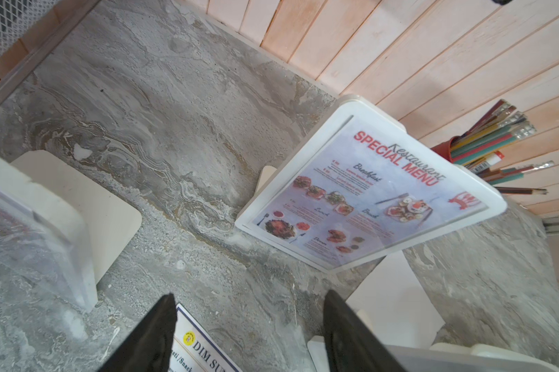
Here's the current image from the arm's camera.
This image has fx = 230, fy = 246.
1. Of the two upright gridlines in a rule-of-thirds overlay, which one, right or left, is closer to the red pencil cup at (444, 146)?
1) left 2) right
2)
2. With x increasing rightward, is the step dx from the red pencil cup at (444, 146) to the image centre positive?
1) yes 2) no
2)
